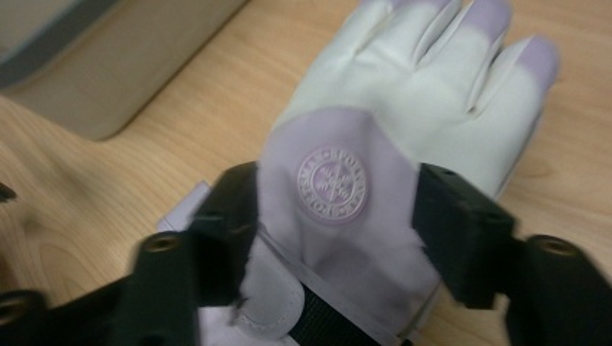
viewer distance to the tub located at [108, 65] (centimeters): 21.8
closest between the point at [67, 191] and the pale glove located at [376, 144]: pale glove located at [376, 144]
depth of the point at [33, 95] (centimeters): 19.3
